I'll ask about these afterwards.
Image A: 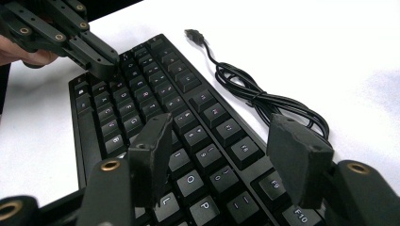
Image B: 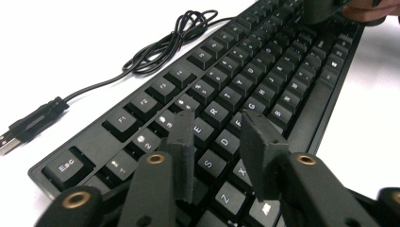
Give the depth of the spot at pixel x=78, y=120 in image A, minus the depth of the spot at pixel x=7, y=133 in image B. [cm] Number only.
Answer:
6.4
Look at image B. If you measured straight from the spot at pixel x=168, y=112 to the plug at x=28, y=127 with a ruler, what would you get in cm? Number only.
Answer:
8.8
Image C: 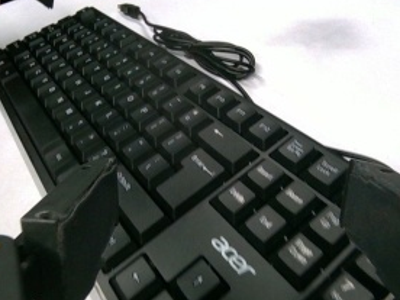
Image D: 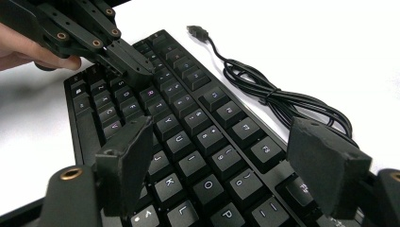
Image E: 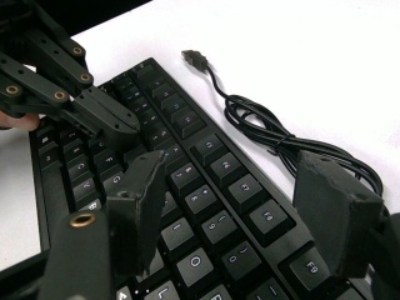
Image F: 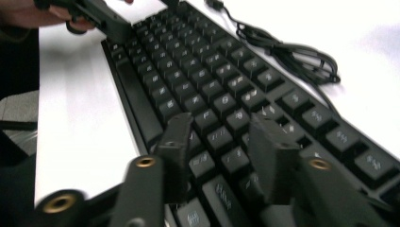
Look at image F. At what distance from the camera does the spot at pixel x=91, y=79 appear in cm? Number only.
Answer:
24.3
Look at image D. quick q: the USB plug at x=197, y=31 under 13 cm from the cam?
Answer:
no
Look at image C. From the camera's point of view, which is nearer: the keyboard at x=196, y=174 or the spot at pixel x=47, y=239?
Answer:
spot at pixel x=47, y=239
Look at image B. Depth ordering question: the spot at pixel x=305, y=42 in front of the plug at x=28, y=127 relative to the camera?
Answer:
no
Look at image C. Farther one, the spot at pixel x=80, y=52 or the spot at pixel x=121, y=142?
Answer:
spot at pixel x=80, y=52
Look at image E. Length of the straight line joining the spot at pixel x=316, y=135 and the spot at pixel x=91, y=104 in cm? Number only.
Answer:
14.5
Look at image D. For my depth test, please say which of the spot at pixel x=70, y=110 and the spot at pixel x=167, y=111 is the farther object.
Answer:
spot at pixel x=70, y=110
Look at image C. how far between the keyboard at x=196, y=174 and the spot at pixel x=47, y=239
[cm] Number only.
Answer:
10.4
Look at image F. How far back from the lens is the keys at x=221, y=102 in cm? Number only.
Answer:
15.7
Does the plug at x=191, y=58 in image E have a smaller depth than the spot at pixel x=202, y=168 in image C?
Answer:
no
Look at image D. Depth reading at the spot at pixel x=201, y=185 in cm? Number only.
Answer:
11.7
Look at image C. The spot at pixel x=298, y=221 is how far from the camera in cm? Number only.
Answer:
13.8
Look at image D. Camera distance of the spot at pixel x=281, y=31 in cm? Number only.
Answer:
23.0
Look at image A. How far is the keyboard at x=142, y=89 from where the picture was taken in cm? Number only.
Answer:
19.5
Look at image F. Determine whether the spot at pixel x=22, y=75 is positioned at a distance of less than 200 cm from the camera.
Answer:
yes
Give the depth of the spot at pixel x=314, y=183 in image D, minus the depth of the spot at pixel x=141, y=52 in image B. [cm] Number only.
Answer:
-11.2
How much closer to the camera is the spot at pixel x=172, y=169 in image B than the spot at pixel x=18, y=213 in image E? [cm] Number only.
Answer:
12.8
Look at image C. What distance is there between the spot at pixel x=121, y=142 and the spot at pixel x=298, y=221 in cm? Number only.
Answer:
11.0
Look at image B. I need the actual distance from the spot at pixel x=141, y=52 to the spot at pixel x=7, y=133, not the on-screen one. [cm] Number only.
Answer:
11.3
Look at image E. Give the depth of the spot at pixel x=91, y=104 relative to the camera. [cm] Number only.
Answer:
16.8
